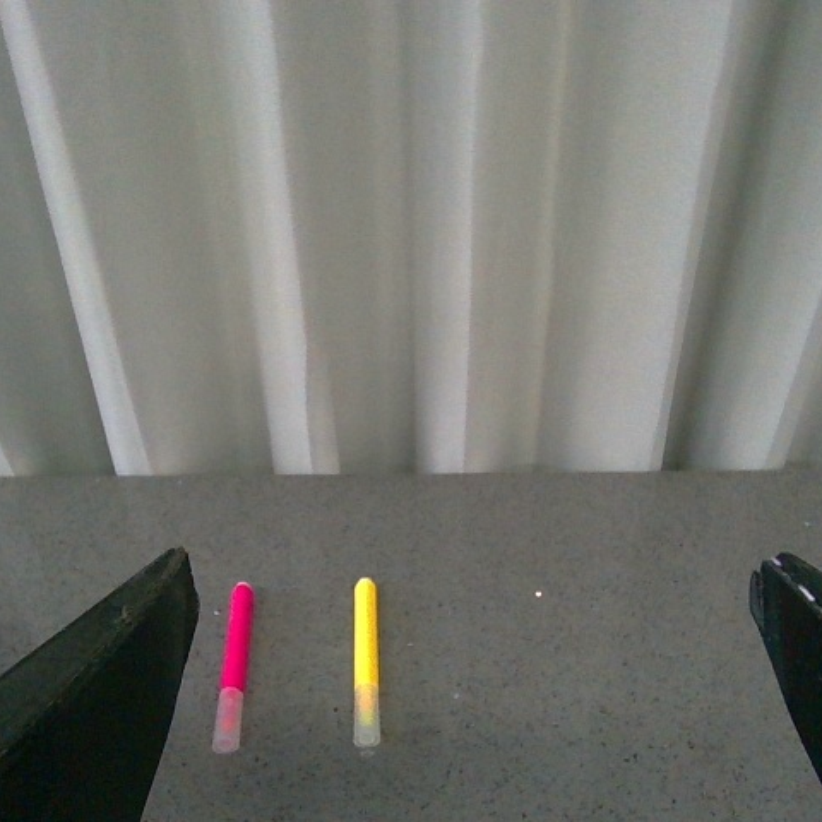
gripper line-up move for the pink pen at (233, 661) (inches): left by 4.8, down by 11.2
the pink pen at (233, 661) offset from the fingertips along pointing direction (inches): 8.8
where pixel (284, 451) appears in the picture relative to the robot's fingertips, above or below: above
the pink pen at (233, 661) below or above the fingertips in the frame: below
